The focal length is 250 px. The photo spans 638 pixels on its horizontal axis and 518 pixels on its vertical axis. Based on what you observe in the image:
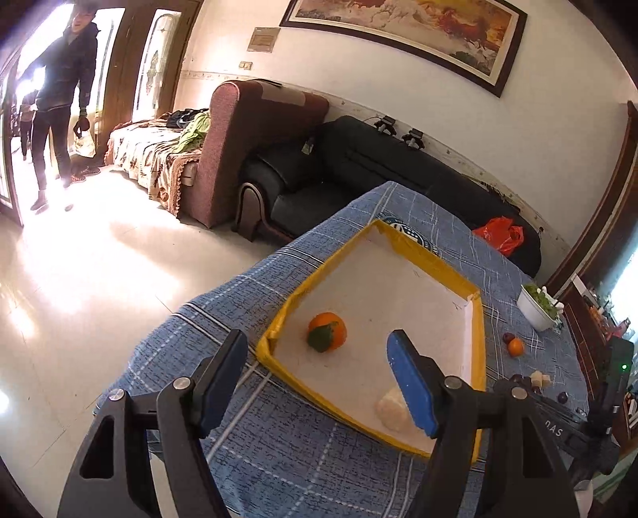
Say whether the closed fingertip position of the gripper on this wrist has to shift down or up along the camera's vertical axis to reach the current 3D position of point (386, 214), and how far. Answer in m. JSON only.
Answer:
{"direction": "up", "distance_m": 0.155}

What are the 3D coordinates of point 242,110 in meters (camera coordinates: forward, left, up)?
(0.979, 0.369, 0.769)

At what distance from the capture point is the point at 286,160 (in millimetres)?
1296

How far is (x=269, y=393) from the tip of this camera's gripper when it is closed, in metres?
0.086

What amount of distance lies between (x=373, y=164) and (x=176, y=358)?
1586mm

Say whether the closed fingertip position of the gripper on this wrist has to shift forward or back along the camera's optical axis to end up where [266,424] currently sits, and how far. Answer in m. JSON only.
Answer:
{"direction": "forward", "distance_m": 0.020}

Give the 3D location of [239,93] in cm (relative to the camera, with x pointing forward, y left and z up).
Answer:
(89.0, 36.4, 81.7)

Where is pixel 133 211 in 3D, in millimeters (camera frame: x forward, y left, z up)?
(1330, 1288, 399)

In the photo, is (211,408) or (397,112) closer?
(211,408)

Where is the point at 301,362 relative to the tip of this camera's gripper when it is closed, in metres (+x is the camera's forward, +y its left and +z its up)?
(0.078, 0.014, -0.049)

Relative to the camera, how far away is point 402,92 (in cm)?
137.0

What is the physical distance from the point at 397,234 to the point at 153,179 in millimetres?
1695

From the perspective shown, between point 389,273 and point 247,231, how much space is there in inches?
50.05

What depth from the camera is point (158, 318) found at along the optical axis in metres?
0.934

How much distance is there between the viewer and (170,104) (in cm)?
208.4

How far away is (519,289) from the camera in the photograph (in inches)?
21.59

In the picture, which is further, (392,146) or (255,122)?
(392,146)

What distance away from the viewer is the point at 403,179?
145.1 cm

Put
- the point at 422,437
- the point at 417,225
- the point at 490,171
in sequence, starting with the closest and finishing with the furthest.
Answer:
the point at 422,437 < the point at 417,225 < the point at 490,171

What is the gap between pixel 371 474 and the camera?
5.51 inches

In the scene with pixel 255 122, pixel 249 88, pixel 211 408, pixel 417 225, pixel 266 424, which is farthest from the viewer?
pixel 255 122

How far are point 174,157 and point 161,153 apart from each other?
0.156 metres

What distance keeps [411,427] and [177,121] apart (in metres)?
2.476

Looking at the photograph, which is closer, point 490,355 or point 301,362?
point 301,362

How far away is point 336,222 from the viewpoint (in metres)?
0.422

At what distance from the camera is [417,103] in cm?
136.9

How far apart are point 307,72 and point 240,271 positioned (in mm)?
1695
